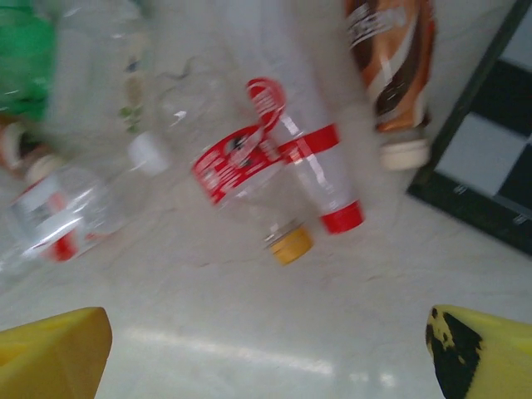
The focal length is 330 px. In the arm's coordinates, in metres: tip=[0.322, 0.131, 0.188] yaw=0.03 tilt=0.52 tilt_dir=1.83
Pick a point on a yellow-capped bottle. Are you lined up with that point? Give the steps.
Yellow-capped bottle: at (229, 169)
Where the gripper would land: (291, 260)
Error right in the image ≈ -0.038 m
Error up in the image ≈ 0.061 m
Image right, in the arm's axes = (cos(yaw), sin(yaw)) = (cos(0.03), sin(0.03)) = (1.000, 0.030)
Image up, in the arm's axes = (-sin(yaw), cos(yaw)) = (-0.030, 1.000)
Move = error right × image right + error up × image up = -0.038 × (1.000, 0.030) + 0.061 × (-0.030, 1.000) = (-0.040, 0.060) m
Target = tip + move = (0.322, 0.131) + (-0.040, 0.060) = (0.282, 0.191) m
Length of the move = √((-0.040)² + 0.060²) = 0.072 m
Lined up (within 0.02 m)? 0.072 ≥ 0.02, so no
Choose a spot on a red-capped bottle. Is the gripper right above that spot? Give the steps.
Red-capped bottle: at (319, 166)
Where the gripper would land: (291, 260)
Error right in the image ≈ 0.021 m
Error up in the image ≈ 0.064 m
Image right, in the arm's axes = (cos(yaw), sin(yaw)) = (cos(0.03), sin(0.03)) = (1.000, 0.030)
Image up, in the arm's axes = (-sin(yaw), cos(yaw)) = (-0.030, 1.000)
Move = error right × image right + error up × image up = 0.021 × (1.000, 0.030) + 0.064 × (-0.030, 1.000) = (0.019, 0.065) m
Target = tip + move = (0.322, 0.131) + (0.019, 0.065) = (0.341, 0.196) m
Length of the move = √(0.019² + 0.065²) = 0.068 m
Lined up (within 0.02 m)? 0.068 ≥ 0.02, so no
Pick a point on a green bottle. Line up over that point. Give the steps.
Green bottle: at (21, 49)
Where the gripper would land: (291, 260)
Error right in the image ≈ -0.206 m
Error up in the image ≈ 0.162 m
Image right, in the arm's axes = (cos(yaw), sin(yaw)) = (cos(0.03), sin(0.03)) = (1.000, 0.030)
Image up, in the arm's axes = (-sin(yaw), cos(yaw)) = (-0.030, 1.000)
Move = error right × image right + error up × image up = -0.206 × (1.000, 0.030) + 0.162 × (-0.030, 1.000) = (-0.211, 0.156) m
Target = tip + move = (0.322, 0.131) + (-0.211, 0.156) = (0.111, 0.287) m
Length of the move = √((-0.211)² + 0.156²) = 0.262 m
Already lined up (within 0.02 m)? 0.262 ≥ 0.02, so no
